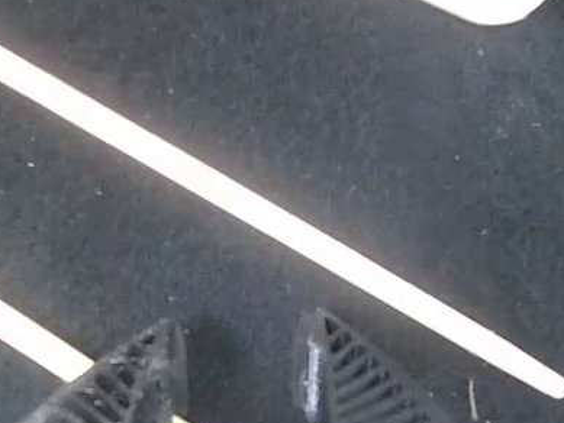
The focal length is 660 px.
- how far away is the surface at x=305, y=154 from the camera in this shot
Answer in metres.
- 0.139 m, roughly.
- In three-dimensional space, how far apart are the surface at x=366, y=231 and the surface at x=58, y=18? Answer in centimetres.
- Just about 7.5 cm.
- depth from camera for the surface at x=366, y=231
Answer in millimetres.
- The surface at x=366, y=231 sits about 142 mm away.
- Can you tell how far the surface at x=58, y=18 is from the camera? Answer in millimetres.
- About 127 mm from the camera.
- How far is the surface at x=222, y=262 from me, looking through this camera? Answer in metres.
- 0.134 m from the camera.
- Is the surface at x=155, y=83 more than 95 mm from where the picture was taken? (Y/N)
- Y
